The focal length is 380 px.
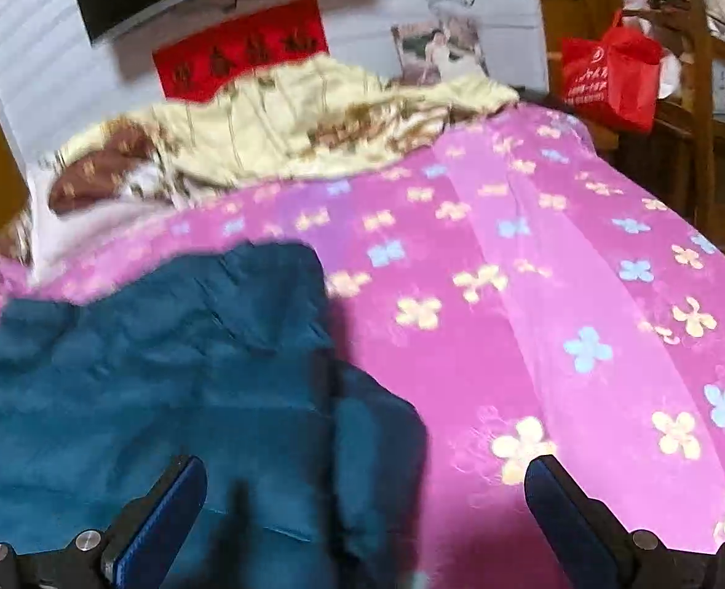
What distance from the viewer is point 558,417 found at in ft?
0.639

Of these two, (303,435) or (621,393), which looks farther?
(621,393)

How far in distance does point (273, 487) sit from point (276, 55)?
44.36 inches

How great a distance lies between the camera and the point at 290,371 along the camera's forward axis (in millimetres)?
183

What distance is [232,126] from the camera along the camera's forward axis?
854 mm

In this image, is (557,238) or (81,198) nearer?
(557,238)

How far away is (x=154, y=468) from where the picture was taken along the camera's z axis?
12.5cm

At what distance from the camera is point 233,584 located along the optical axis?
89mm

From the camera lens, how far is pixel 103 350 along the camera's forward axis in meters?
0.208

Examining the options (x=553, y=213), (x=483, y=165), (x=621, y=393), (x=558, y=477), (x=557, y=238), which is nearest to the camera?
(x=558, y=477)

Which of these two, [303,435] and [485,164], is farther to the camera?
[485,164]

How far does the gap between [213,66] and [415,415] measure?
44.60 inches

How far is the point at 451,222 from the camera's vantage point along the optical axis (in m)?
0.399

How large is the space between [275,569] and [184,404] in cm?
9.9

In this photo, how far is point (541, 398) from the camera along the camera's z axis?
0.208 m

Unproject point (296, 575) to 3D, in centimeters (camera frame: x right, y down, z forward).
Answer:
(-2.1, 8.8, 9.5)

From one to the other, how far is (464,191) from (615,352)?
0.963ft

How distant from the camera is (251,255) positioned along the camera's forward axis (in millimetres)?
251

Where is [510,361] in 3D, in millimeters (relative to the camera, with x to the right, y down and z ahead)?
(98, 43, 237)

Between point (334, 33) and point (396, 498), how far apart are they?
1131mm

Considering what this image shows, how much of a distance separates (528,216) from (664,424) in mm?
269

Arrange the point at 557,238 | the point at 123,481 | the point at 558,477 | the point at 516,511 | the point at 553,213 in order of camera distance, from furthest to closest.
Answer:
1. the point at 553,213
2. the point at 557,238
3. the point at 516,511
4. the point at 123,481
5. the point at 558,477

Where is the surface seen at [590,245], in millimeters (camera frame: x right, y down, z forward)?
(222, -56, 325)
